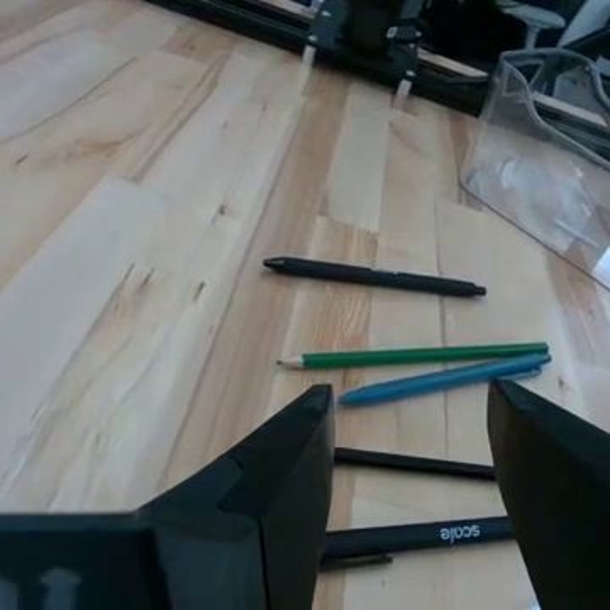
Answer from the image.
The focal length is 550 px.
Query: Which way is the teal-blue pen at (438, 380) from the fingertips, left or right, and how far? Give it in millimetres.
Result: From here, 32 mm to the right.
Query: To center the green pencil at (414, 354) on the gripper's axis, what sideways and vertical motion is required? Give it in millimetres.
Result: Move the gripper 20 mm to the right and 70 mm down.
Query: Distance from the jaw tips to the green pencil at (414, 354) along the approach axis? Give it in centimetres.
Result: 17.9 cm more.
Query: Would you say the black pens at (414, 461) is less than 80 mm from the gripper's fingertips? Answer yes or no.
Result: no
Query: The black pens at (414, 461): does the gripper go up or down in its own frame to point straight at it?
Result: For pointing at the black pens at (414, 461), the required vertical shift in the tool frame is down.
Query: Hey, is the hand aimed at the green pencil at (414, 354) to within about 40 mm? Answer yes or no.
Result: no
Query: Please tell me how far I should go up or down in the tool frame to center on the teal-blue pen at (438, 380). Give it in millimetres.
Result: Move the gripper 79 mm down.
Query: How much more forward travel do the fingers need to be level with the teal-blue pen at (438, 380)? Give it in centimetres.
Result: About 16.5 cm along the axis.
